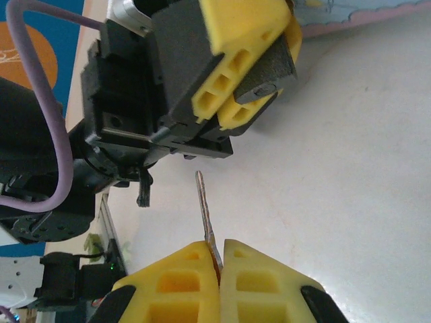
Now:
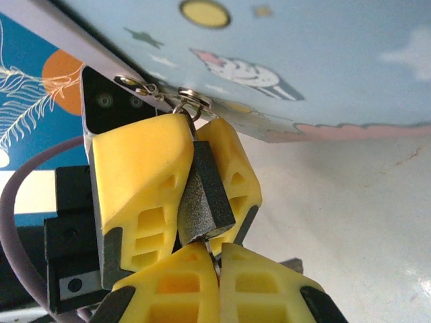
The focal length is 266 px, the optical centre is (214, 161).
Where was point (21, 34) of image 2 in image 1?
out of view
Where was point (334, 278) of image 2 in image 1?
[253, 192]
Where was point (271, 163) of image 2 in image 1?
hidden
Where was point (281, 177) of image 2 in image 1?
hidden
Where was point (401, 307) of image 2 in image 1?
[295, 186]
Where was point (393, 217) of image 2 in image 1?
[293, 126]
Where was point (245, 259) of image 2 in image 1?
on the gripper
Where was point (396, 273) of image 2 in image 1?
[294, 164]
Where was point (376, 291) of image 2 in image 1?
[281, 185]
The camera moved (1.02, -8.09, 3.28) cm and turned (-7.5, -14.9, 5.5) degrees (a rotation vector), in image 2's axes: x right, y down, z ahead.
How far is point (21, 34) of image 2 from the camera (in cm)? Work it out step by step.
In image 1: out of view, so can't triangulate
Depth ≈ 54.6 cm
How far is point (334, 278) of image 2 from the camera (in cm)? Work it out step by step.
In image 1: (253, 192)
Lens distortion: small
Without the rotation = (253, 192) rotated by (7.5, 14.9, -5.5) degrees = (329, 150)
Disparity in y = 150 - 278 = -128 px
Pixels from centre = 150 - 161 = -11 px
Depth = (focal length * move down - pixels from centre * move ahead) / disparity = (266 * (-8.09) - (-11) * 3.28) / (-128) = (-2151.94 - (-36.08)) / (-128) = -2115.86 / (-128) = 16.5 cm
